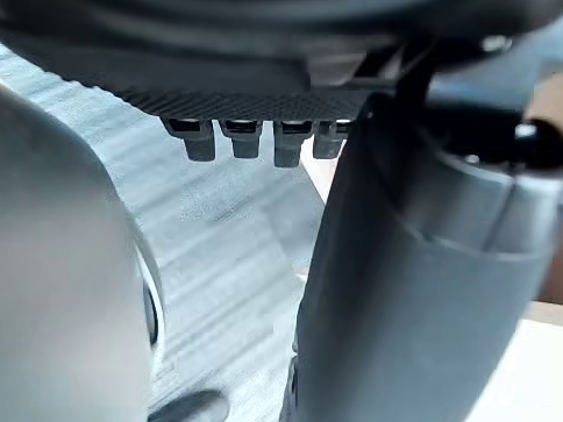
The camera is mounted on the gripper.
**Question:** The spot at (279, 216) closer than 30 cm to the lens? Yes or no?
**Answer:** no

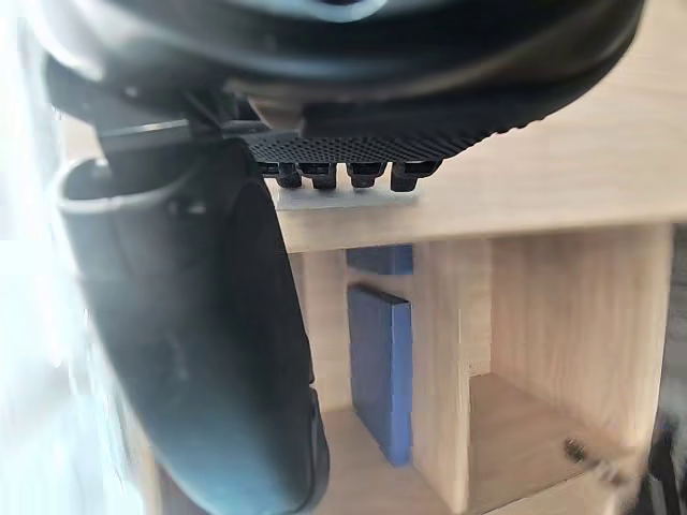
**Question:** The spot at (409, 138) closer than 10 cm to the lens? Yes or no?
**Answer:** yes

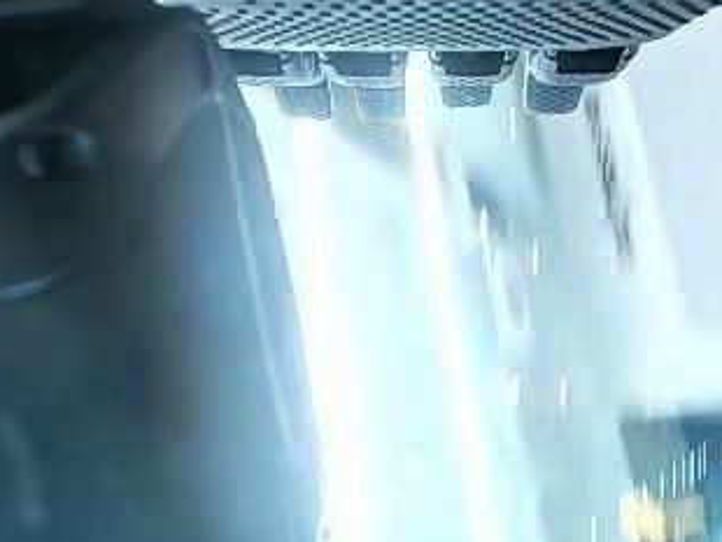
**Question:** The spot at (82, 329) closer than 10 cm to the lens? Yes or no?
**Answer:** yes

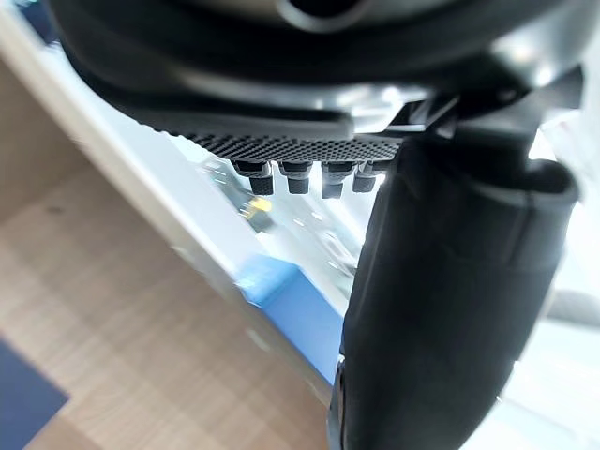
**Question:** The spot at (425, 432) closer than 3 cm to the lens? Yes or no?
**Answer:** no

